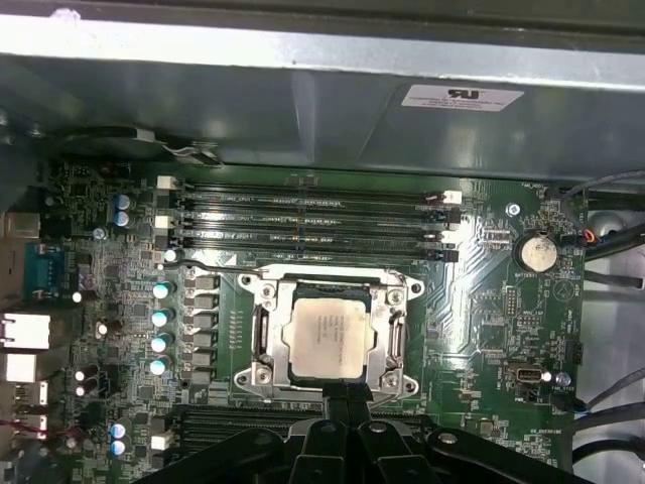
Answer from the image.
Between the motherboard located at (474, 323) and the spot at (119, 410), the distance is 207 millimeters.
The range from the camera to the motherboard located at (474, 323) is 226 millimeters.
Comparing the spot at (492, 44) with the round coin battery located at (533, 252), the object at greater depth is the round coin battery located at (533, 252).
